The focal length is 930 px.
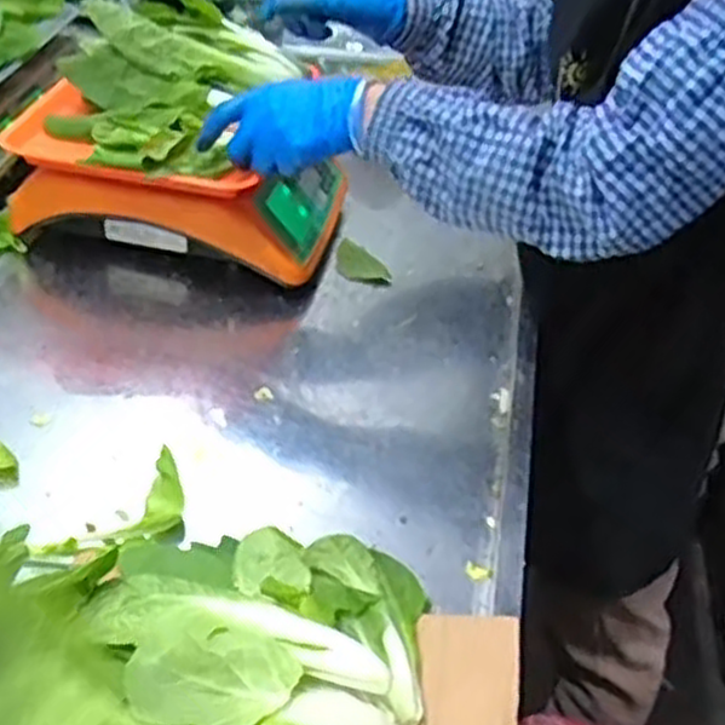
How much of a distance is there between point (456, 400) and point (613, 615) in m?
0.352

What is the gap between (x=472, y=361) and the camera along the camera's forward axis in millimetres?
820

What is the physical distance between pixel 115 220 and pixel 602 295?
43.3 centimetres

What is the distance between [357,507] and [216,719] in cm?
25.1

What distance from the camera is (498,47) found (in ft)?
2.954

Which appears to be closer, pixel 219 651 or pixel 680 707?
pixel 219 651

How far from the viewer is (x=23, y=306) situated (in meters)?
0.806

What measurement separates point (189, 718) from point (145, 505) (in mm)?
216

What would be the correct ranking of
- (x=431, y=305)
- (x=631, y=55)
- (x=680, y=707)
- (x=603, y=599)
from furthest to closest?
(x=680, y=707)
(x=603, y=599)
(x=431, y=305)
(x=631, y=55)

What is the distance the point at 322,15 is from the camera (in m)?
0.865

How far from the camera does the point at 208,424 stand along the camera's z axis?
0.703m

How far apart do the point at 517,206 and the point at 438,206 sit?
0.215 feet

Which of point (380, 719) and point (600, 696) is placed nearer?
point (380, 719)

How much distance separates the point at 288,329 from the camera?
0.820 meters

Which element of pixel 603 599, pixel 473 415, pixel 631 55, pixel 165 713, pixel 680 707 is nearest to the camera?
pixel 165 713

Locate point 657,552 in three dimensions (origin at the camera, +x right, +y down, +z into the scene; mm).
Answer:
(293, 190, 940)

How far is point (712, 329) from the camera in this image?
0.789 metres

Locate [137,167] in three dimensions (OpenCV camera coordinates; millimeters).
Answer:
(-181, -156, 750)

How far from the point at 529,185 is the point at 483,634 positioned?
0.316 m

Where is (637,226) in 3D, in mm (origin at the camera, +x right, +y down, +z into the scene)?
(191, -94, 671)

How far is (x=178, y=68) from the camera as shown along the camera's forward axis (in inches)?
32.31

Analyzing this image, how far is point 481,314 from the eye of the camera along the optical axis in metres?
0.863

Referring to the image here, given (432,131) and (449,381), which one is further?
(449,381)
